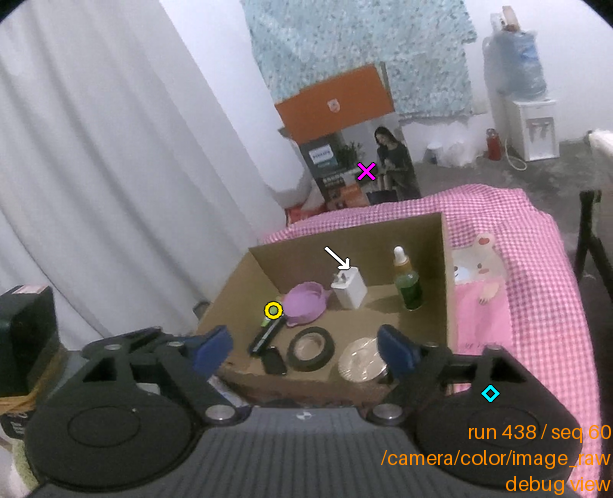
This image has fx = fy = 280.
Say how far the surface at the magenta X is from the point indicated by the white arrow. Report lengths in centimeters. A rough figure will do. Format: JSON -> {"result_cm": 83}
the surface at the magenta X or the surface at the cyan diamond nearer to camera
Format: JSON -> {"result": "surface at the cyan diamond"}
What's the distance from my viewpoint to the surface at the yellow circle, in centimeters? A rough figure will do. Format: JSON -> {"result_cm": 46}
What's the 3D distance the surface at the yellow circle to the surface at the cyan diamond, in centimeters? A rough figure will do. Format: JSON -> {"result_cm": 42}
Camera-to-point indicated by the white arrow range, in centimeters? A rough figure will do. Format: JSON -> {"result_cm": 39}
